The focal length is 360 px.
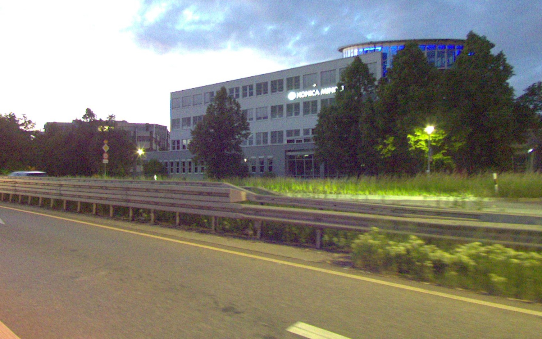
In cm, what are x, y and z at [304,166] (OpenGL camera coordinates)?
(445, 45, -5004)

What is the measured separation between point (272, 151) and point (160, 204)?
37.6 metres

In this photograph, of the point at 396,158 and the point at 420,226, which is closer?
the point at 420,226

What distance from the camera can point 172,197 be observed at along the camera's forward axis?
8.63m

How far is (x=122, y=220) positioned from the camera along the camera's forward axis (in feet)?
33.6

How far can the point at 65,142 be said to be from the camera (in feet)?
195

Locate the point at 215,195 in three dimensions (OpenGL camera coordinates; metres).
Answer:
(-1.24, -0.56, -7.94)

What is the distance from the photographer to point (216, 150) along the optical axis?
41131 mm

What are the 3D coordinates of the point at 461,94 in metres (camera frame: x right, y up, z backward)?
(14.63, 5.65, -29.09)

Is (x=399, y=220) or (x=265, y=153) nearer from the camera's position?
(x=399, y=220)

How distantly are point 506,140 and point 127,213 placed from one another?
89.0 ft

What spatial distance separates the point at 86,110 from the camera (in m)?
61.7

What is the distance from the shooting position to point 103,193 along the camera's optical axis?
10.3m

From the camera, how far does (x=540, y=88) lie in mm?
29398

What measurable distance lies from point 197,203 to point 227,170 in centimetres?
3140

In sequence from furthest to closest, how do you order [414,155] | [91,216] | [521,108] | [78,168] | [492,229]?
[78,168] > [521,108] > [414,155] > [91,216] > [492,229]

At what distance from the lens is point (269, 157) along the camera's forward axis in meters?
46.4

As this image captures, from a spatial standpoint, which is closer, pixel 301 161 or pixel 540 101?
pixel 540 101

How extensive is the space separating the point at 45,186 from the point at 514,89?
108 ft

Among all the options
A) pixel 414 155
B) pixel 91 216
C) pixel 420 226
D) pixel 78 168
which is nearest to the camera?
pixel 420 226

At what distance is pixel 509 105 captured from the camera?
1056 inches

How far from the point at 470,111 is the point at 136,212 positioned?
2685cm

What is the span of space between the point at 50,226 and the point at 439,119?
24898mm
